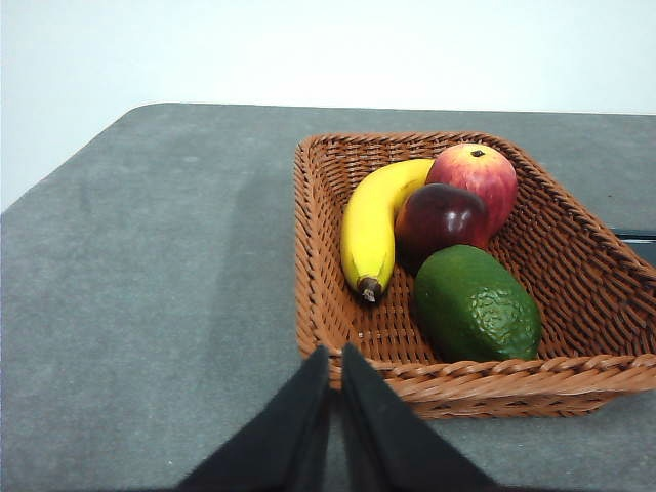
Estimate how far from the lens the yellow banana is. Tell me briefly. Estimated at 34.4 centimetres.
The brown wicker basket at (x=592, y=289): still ahead of the fingertips after they advance 40 centimetres in the direction they face? no
Which way should the end effector shift to line up with the yellow banana, left or right? Tell me briefly. Right, judging by the image.
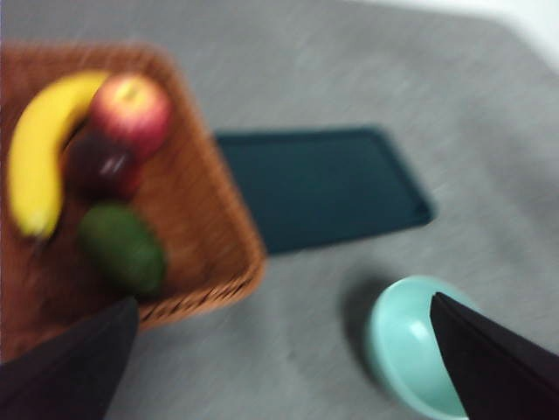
Estimate how far from the lens the avocado is. Tell me briefly. Estimated at 28.9 centimetres.
The yellow fruit: still ahead of the fingertips after they advance 50 centimetres in the direction they face? no
Which way should the end effector shift to line up with the avocado, left or right? Tell me briefly. Left, judging by the image.
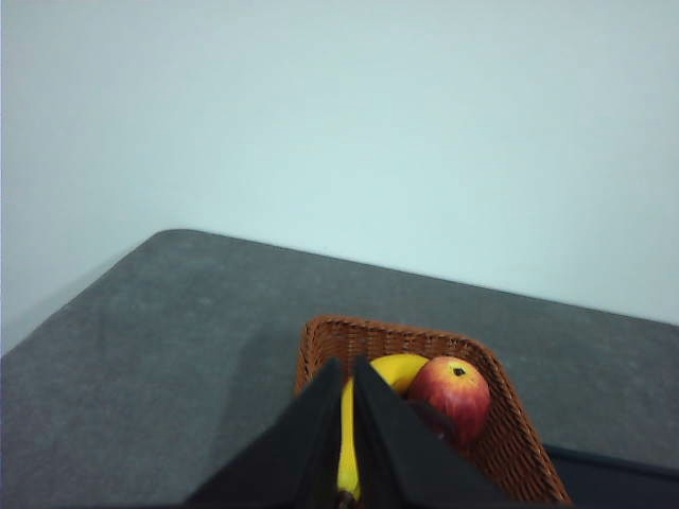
Estimate how far from the lens the brown wicker basket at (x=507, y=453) is. Tell me briefly. Estimated at 38.8 centimetres.
The yellow banana: still ahead of the fingertips after they advance 10 centimetres in the direction they face? yes
Which way should the end effector shift to line up with the yellow banana, left or right? Tell me briefly. Right, judging by the image.
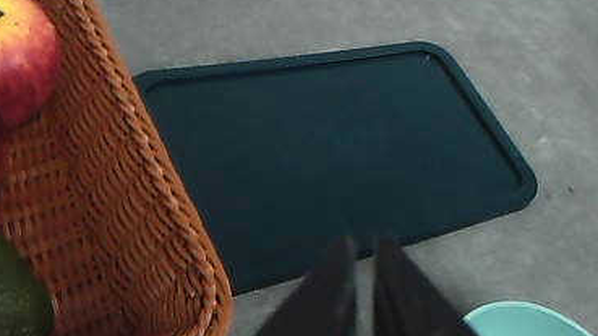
Estimate how far from the lens the brown wicker basket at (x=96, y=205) is. Tell me briefly. Estimated at 38.5 centimetres.
Which way should the end effector shift to line up with the brown wicker basket, left or right? Tell me briefly. Left, judging by the image.
